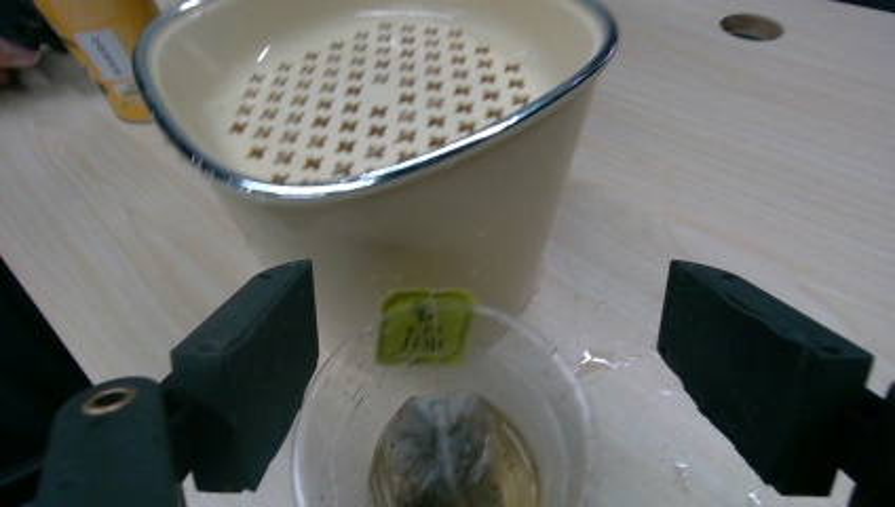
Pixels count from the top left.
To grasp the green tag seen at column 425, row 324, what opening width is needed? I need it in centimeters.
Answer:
2.6 centimeters
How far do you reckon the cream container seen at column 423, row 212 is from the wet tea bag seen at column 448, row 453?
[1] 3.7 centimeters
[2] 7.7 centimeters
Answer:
2
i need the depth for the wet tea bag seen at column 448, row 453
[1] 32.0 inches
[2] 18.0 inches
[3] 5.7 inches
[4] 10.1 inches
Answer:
3
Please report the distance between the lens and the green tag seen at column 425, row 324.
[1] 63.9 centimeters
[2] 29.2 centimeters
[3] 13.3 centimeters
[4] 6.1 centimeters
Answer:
3
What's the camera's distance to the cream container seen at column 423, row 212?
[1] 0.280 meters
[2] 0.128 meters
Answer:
2
